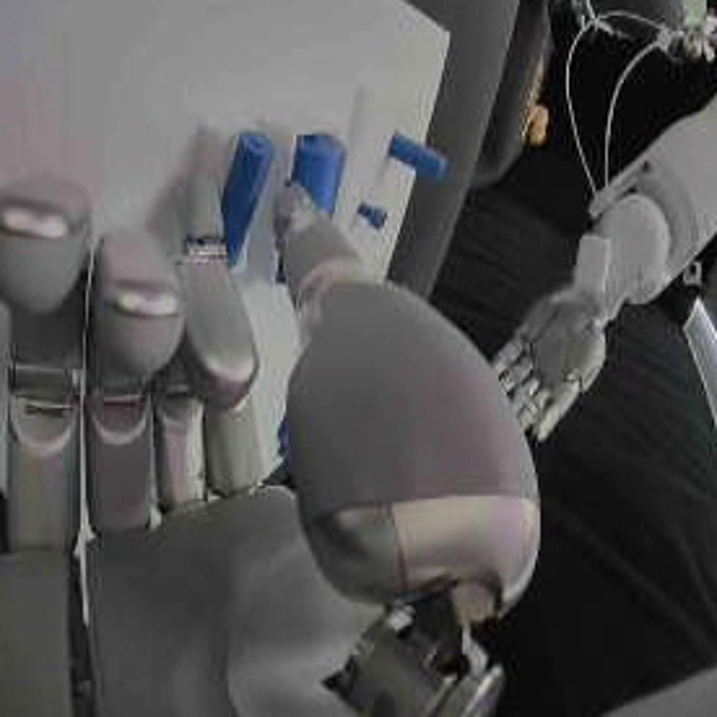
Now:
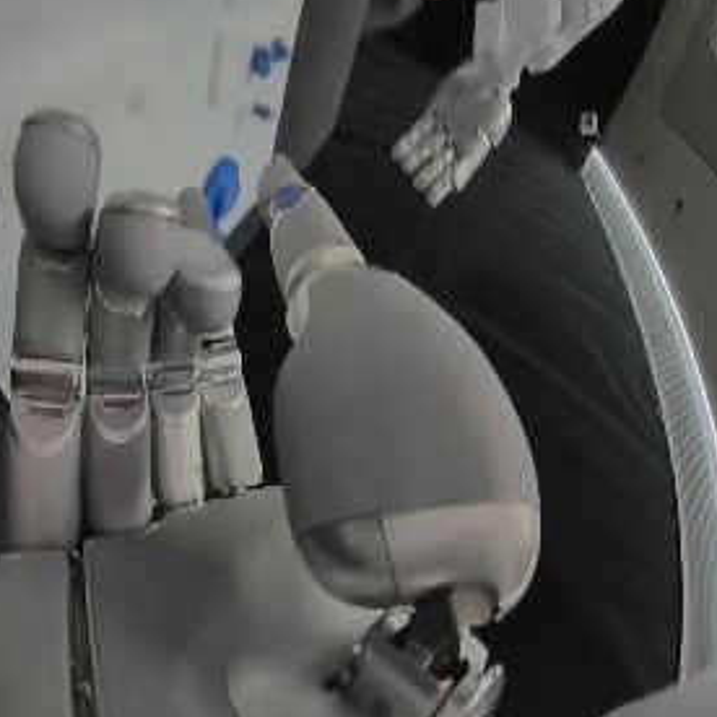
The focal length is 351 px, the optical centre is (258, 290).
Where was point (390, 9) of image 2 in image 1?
[493, 166]
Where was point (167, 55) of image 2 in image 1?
[256, 339]
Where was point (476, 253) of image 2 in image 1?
[565, 430]
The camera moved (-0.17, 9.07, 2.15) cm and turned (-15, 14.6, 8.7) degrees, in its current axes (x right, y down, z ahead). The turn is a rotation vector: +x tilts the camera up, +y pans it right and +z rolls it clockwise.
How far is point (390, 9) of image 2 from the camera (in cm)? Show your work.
In image 1: (493, 166)
Lens distortion: too large to triangulate
Depth by eye ~ 124.7 cm
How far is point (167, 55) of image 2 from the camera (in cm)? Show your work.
In image 1: (256, 339)
Lens distortion: too large to triangulate
Depth by eye ~ 20.2 cm
